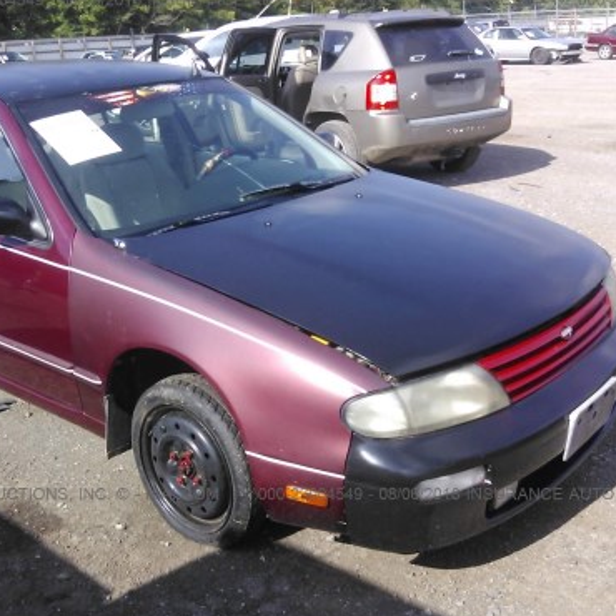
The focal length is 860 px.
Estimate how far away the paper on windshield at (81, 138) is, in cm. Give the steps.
Opposite edges: (29, 123), (122, 149)
Physical size ≈ 39.9 cm
Apparent size = sqrt((122 - 29)^2 + (149 - 123)^2) = 97 px
Distance = focal length * physical size / apparent size = 860 * 39.9 / 97 = 353.8 cm
